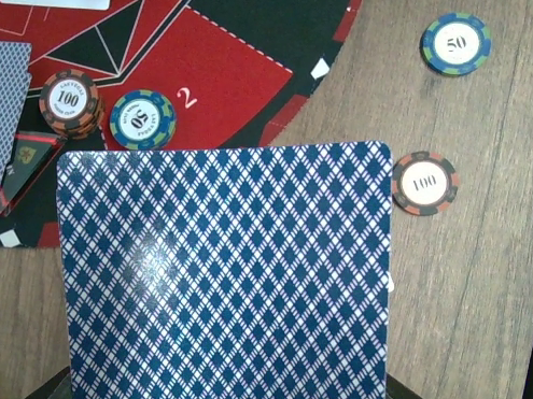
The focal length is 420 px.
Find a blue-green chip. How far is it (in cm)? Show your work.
Location: (142, 116)
Edges: (110, 119), (176, 119)
Size in pixels = 176 − 110 = 66 px
True size ≈ 4.3 cm
Distance from the camera = focal length × true size ÷ size in pixels = 420 × 4.3 ÷ 66 = 27.4 cm
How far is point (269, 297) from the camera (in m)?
0.074
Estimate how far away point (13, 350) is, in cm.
29.0
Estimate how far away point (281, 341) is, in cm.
7.4
